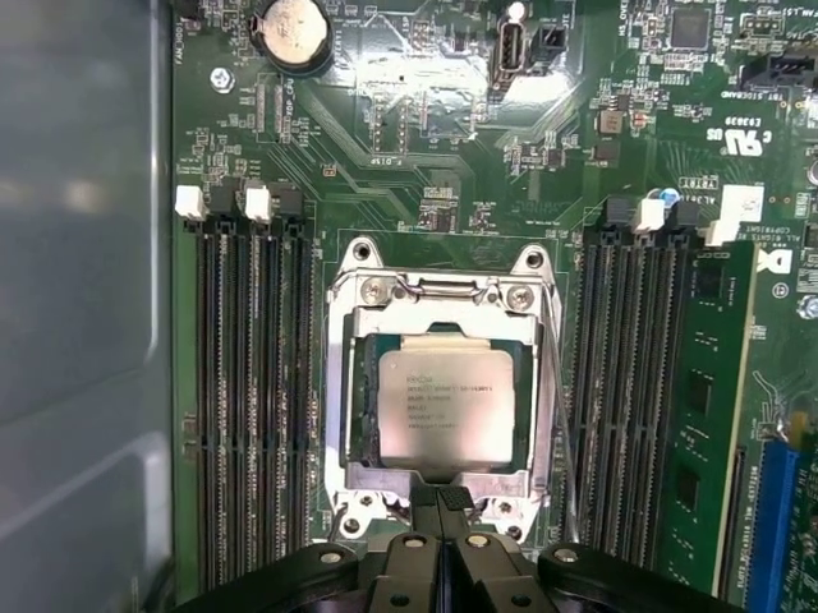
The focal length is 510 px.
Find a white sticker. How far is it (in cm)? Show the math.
Position in the image: (743, 201)
Edge pixels: (721, 203), (762, 203)
Size in the image = 762 - 721 = 41 px
True size ~ 1.3 cm
Depth = focal length * true size / size in the image = 510 * 1.3 / 41 = 16.2 cm
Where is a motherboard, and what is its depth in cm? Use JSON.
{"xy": [495, 243], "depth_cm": 16.6}
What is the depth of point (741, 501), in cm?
17.5
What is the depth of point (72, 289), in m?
0.12
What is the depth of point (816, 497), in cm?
15.3
